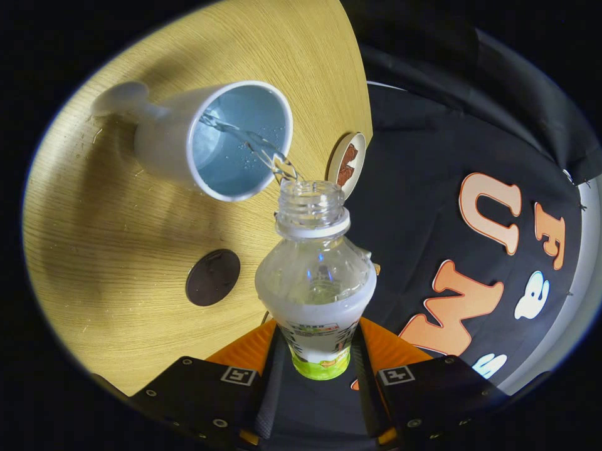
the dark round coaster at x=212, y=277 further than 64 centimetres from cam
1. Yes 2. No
2.
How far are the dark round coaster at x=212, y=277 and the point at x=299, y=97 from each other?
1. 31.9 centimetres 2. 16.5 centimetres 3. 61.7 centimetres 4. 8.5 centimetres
1.
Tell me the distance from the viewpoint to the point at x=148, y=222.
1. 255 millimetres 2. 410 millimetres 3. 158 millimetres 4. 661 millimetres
3.
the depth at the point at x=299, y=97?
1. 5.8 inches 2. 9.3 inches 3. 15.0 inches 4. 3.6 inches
2.
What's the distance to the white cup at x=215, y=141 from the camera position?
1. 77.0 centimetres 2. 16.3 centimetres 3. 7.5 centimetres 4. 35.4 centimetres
2.
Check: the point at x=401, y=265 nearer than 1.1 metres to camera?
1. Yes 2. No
1.
